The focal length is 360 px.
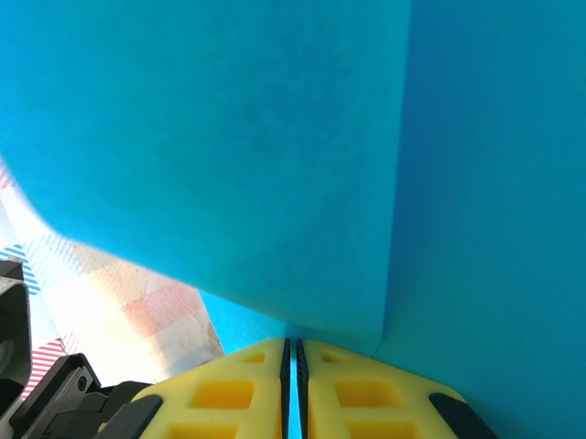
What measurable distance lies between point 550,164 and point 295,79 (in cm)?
4.0

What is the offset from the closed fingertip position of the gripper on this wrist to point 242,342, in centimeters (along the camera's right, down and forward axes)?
(-1.6, 0.2, 1.8)

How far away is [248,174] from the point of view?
0.072 metres

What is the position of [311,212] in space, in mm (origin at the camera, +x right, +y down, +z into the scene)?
(5, -2, 73)

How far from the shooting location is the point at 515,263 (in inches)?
2.08

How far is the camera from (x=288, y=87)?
0.206 ft

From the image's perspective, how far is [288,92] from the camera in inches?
2.49

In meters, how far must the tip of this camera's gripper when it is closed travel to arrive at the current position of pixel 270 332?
0.010

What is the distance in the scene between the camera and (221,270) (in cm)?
8.4

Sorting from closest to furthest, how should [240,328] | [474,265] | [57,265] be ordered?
1. [474,265]
2. [240,328]
3. [57,265]

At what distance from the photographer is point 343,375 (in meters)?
0.070

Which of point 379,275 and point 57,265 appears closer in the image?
point 379,275

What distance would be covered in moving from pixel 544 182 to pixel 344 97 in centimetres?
3.2

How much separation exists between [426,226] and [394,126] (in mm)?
18

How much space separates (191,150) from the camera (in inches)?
2.75

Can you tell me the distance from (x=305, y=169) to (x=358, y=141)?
12 mm

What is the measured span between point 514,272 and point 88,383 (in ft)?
0.574

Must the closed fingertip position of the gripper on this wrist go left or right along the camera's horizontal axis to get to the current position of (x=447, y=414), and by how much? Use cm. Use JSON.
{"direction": "right", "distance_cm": 2.4}

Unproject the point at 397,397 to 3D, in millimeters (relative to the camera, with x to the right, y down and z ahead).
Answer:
(19, 31, 63)

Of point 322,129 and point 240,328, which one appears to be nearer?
point 322,129

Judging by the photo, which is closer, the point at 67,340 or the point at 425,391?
the point at 425,391

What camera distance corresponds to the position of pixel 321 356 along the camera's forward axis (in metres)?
0.079

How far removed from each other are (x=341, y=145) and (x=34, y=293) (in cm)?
64.5

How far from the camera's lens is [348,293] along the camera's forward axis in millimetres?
78

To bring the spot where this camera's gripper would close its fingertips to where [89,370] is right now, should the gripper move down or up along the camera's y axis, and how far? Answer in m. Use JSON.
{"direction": "down", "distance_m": 0.033}

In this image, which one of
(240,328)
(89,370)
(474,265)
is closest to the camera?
(474,265)

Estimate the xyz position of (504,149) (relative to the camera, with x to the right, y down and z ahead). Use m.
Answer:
(0.030, -0.010, 0.049)
